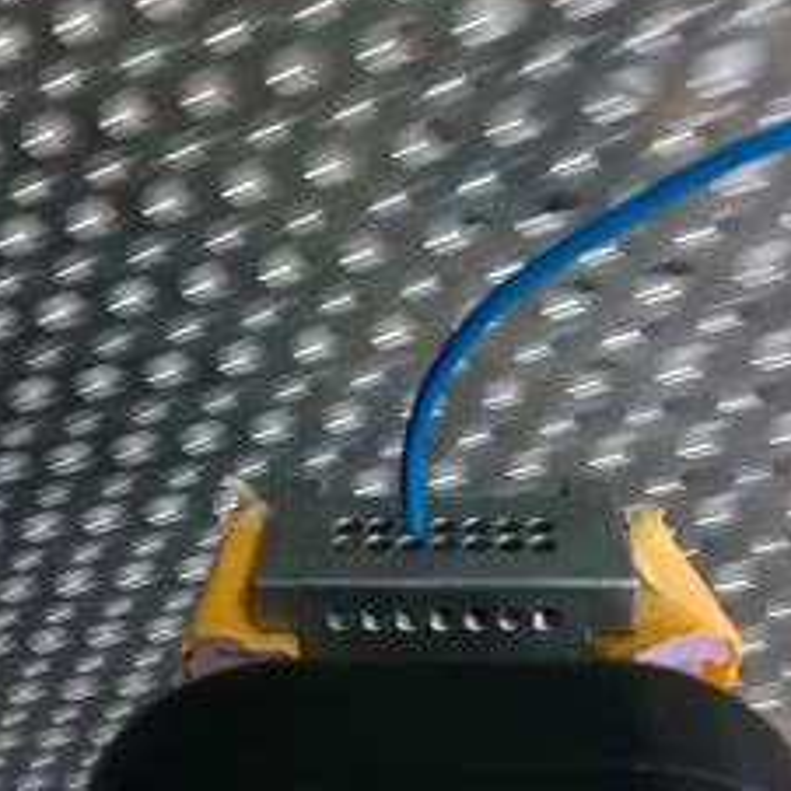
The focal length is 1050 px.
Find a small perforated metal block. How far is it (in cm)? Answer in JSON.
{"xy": [505, 586], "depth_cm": 11.1}
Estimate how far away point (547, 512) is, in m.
0.122
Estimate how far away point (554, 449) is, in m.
0.245
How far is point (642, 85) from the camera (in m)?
0.199
